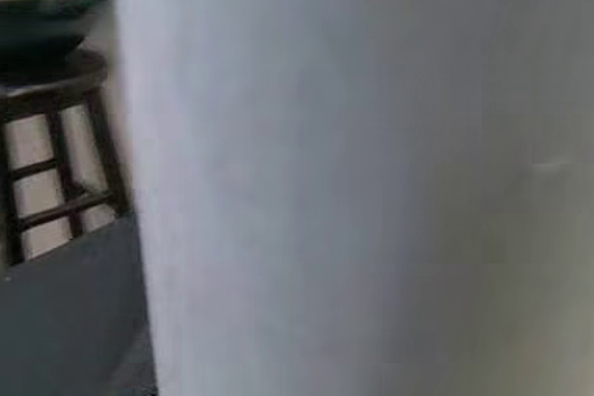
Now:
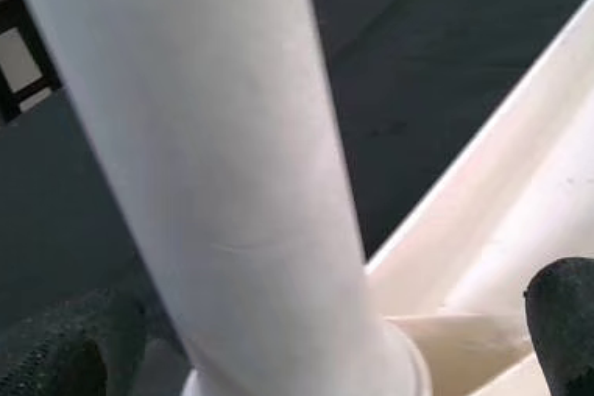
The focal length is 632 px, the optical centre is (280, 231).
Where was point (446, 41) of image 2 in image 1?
hidden
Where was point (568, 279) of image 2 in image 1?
on the gripper
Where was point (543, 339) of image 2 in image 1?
on the gripper
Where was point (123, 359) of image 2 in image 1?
on the gripper
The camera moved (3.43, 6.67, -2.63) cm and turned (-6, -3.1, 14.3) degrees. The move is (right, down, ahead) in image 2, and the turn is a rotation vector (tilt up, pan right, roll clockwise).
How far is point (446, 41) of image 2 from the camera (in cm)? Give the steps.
Same point in image 1: hidden, so can't triangulate
Depth ≈ 34.1 cm
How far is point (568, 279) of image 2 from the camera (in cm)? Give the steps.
Same point in image 1: it moves with the camera, so can't triangulate
Depth ≈ 9.1 cm
